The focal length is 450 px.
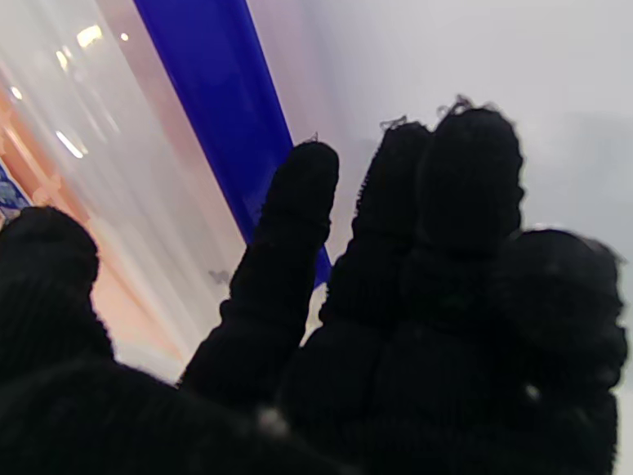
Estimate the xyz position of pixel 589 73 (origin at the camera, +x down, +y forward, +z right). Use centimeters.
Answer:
(-4.1, 11.1, 6.8)

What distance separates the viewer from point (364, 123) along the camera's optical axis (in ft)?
0.490

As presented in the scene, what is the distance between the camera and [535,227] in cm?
14.5

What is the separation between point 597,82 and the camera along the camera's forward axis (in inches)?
4.38

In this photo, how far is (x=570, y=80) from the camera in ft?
0.373

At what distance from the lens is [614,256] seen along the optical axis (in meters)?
0.139

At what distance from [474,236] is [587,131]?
0.072m

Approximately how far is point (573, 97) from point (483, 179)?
0.207 feet

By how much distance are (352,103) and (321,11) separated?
0.098 feet

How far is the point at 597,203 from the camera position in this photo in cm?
13.1

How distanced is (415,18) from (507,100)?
1.36 inches

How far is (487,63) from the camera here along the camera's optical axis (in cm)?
12.0

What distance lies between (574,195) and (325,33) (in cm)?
8.9

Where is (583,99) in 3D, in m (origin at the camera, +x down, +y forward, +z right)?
(-0.036, 0.115, 0.069)

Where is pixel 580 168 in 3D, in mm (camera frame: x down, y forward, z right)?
(-20, 127, 75)

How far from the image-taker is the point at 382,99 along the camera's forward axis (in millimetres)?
141

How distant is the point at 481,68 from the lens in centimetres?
12.2

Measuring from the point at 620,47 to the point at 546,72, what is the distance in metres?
0.016
